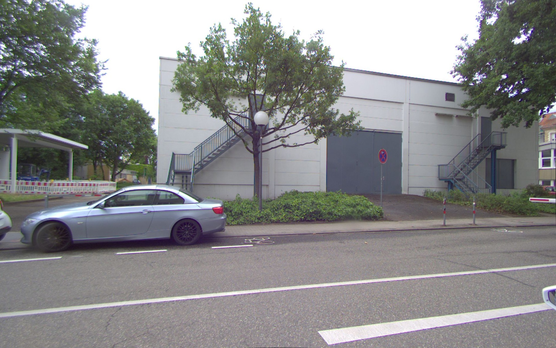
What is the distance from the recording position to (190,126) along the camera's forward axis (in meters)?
16.1

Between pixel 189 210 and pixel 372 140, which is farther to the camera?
pixel 372 140

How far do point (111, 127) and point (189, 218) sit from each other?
42.2 meters

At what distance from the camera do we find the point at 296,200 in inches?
436

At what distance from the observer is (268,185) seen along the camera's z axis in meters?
17.5

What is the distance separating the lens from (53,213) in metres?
6.16

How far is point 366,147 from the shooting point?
19.4 metres

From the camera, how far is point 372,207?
38.8 feet

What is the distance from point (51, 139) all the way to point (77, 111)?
12354mm

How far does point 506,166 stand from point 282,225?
22.6 meters

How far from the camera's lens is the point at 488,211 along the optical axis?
13731mm

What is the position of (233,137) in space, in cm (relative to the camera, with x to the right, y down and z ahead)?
(-263, -206, 1596)

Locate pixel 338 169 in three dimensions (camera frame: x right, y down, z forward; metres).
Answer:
(3.84, -0.44, 18.90)

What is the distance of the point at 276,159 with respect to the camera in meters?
17.7

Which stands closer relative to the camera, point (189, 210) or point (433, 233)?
point (189, 210)

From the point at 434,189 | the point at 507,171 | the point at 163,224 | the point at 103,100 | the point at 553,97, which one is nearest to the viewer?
the point at 163,224

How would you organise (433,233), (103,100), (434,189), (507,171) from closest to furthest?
(433,233), (434,189), (507,171), (103,100)

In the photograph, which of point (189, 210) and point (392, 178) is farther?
point (392, 178)

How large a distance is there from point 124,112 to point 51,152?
1063 cm

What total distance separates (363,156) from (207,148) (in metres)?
10.3

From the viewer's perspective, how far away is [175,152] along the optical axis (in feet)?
52.1

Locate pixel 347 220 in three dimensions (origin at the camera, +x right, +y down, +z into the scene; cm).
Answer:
(258, 162, 1084)

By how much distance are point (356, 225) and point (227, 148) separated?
949cm
